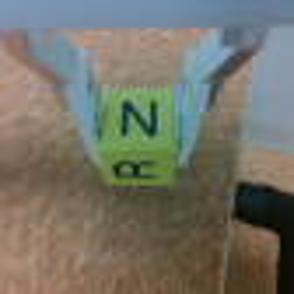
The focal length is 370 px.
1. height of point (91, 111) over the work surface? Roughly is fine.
6 cm
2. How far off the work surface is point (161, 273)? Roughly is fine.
0 cm
